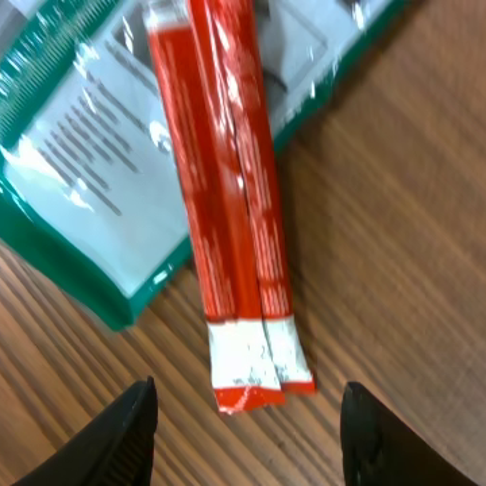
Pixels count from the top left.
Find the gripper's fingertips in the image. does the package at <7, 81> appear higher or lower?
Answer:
Higher
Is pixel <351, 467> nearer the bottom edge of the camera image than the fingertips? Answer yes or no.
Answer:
Yes
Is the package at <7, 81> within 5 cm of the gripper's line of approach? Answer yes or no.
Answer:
No
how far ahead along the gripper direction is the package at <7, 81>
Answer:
7.5 cm
